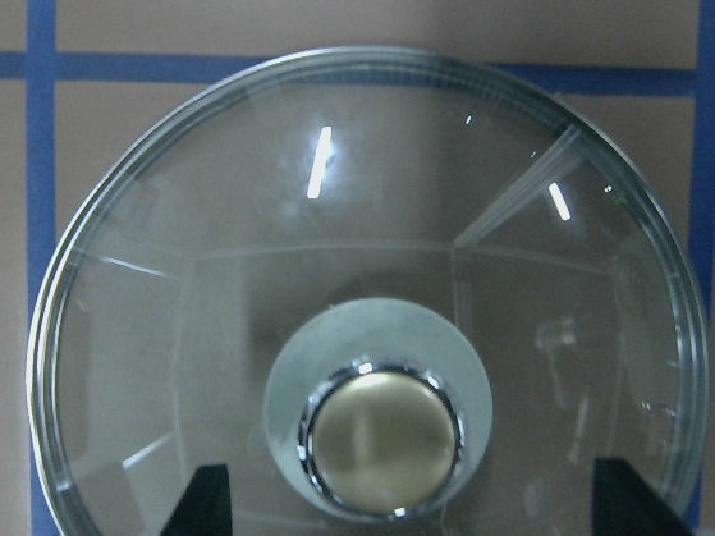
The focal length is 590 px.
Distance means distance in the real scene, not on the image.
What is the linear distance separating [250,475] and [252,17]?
16.5 cm

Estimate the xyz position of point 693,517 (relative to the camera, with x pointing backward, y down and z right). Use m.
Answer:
(-0.226, 0.096, 0.129)

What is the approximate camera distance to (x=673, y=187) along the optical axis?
0.214m

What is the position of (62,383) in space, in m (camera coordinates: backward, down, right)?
(-0.216, 0.042, -0.107)

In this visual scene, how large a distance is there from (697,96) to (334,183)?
5.28 inches

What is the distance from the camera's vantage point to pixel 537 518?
8.66 inches

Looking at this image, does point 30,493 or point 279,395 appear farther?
point 30,493

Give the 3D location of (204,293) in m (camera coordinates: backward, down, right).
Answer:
(-0.216, 0.009, -0.056)

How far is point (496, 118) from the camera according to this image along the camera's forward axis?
0.210 metres

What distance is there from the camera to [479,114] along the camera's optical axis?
0.689 feet

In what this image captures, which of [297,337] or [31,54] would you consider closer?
[297,337]

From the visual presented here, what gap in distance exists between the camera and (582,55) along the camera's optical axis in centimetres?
20.8

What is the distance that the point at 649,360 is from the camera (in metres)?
0.216

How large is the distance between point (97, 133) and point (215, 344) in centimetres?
8.6

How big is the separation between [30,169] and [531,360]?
0.193 metres

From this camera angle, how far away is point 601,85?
0.209 m

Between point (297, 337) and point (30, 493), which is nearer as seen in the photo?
point (297, 337)

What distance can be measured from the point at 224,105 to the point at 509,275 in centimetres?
11.9

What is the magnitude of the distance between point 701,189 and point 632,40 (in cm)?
6.0

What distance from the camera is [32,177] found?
21.1cm

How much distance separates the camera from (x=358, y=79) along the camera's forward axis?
206 mm
